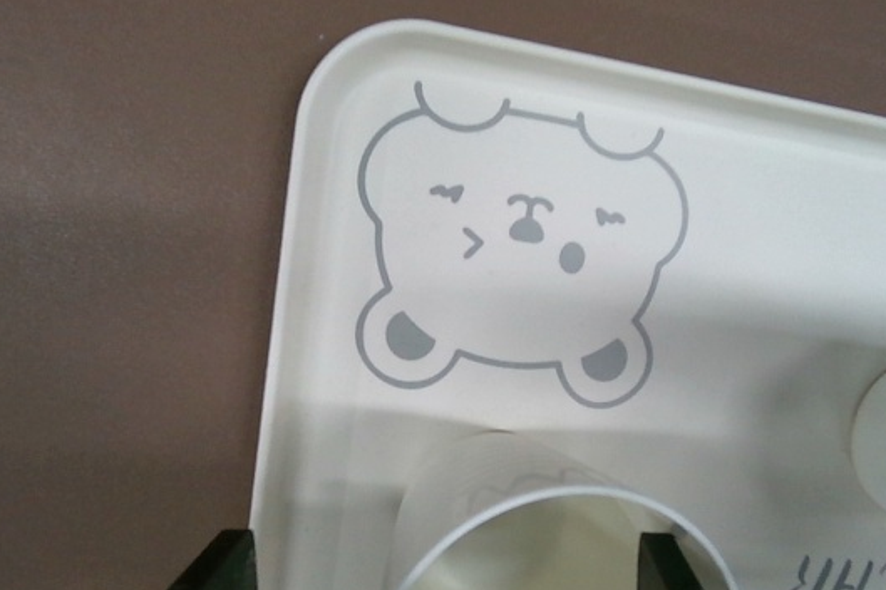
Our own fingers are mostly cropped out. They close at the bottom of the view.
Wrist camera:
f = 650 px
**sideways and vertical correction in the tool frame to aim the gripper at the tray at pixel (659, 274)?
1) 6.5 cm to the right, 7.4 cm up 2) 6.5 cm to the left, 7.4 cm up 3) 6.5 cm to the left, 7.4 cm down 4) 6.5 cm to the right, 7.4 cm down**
1) 6.5 cm to the right, 7.4 cm up

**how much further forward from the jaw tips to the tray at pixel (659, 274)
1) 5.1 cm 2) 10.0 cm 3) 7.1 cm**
1) 5.1 cm

